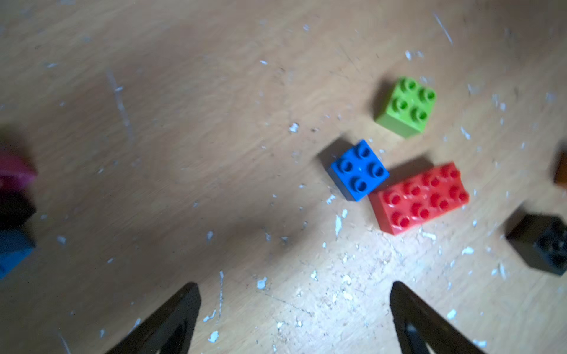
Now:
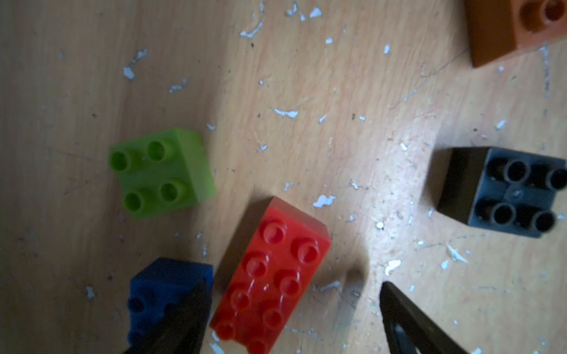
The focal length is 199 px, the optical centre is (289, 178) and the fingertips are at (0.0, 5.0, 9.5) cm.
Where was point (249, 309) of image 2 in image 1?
[419, 199]
